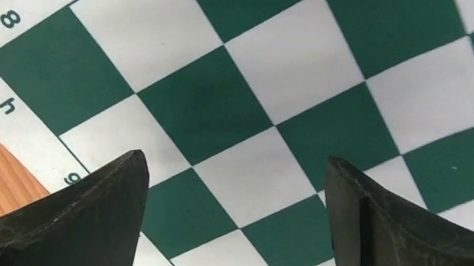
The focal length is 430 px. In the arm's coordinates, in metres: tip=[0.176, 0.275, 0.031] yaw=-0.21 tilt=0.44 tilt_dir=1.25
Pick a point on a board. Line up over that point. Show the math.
Board: pixel (413, 23)
Where the gripper would land: (234, 137)
Error right in the picture ≈ 0.063 m
Error up in the picture ≈ 0.043 m
Picture right, in the arm's axes = (cos(yaw), sin(yaw)) = (cos(-0.21), sin(-0.21)) = (0.978, -0.208)
Picture up, in the arm's axes = (-sin(yaw), cos(yaw)) = (0.208, 0.978)
Move = error right × picture right + error up × picture up = 0.063 × (0.978, -0.208) + 0.043 × (0.208, 0.978) = (0.071, 0.029) m
Target = tip + move = (0.176, 0.275) + (0.071, 0.029) = (0.247, 0.304) m
Distance to move = √(0.071² + 0.029²) = 0.077 m
Lined up to begin with (within 0.02 m)? 0.077 ≥ 0.02, so no
